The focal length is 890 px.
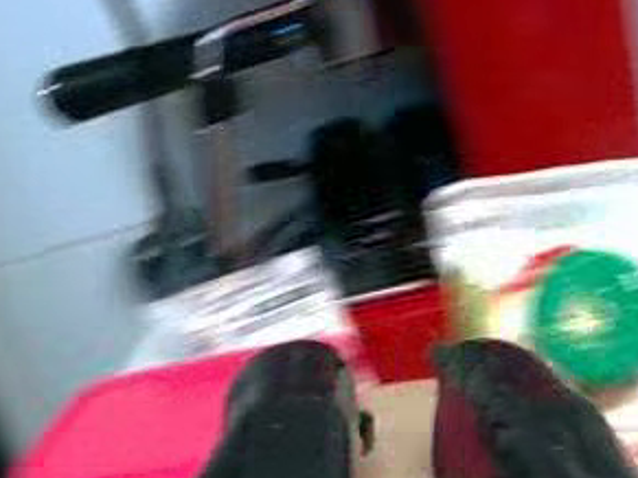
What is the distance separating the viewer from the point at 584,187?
191mm

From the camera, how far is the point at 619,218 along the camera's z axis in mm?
184

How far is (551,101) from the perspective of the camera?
1.063 ft

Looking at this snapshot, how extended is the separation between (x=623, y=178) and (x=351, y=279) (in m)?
0.201

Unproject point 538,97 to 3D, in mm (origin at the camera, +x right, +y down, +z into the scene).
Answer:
(79, -51, 324)

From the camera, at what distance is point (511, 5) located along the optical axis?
1.040 ft

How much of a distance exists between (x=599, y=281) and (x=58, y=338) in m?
0.504

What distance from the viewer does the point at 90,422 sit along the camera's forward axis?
0.260 metres

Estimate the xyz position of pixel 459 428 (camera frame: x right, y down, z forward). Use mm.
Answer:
(12, 17, 77)

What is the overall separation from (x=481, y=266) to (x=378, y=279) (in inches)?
7.11

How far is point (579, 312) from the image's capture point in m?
0.180

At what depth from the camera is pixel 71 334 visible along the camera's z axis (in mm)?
618

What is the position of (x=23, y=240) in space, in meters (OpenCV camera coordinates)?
(-0.200, 0.001, 0.598)

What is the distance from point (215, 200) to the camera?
0.378 metres

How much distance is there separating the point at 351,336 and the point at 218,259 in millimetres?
70

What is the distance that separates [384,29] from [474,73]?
7.1cm

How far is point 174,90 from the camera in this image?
16.83 inches
